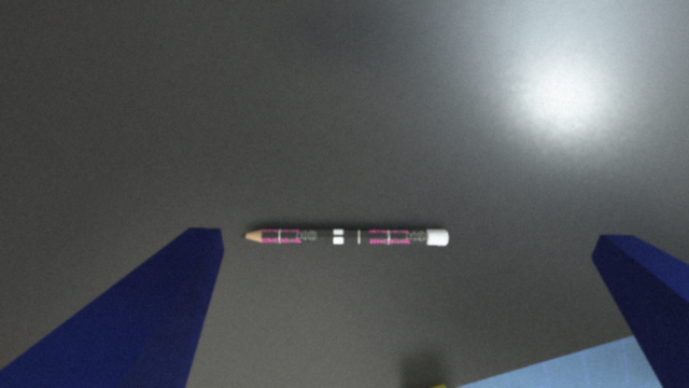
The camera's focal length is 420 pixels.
[request] How far must the arm move sideways so the gripper is aligned with the pencil? Reply in plain English.
[reply] 1.5 cm to the left.
[request] how much do we shift the wrist sideways to center the fingers on the point at <72, 129>
Reply in plain English.
[reply] For the point at <72, 129>: 16.3 cm to the left.
[request] If I'm looking through this camera, how far away is the pencil? Reply in plain English.
[reply] Maybe 25.0 cm.
[request] Compute the lateral displacement of the point at <554, 216> from the center of the fingertips. Reply in plain English.
[reply] Looks like 10.7 cm to the right.
